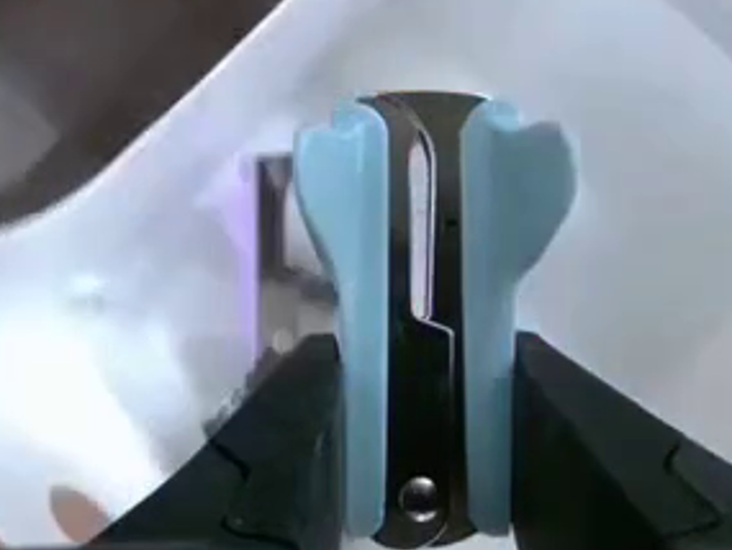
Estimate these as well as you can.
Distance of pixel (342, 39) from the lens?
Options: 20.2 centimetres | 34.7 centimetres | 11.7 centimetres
20.2 centimetres

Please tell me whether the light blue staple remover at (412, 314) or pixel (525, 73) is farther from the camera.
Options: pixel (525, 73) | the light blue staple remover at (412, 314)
pixel (525, 73)

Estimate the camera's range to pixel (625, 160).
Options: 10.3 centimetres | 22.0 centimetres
22.0 centimetres

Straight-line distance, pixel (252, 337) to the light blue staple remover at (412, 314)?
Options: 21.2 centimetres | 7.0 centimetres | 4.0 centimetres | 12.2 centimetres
12.2 centimetres

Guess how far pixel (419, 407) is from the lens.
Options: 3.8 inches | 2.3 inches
3.8 inches

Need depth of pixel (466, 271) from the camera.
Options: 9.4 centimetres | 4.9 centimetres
9.4 centimetres

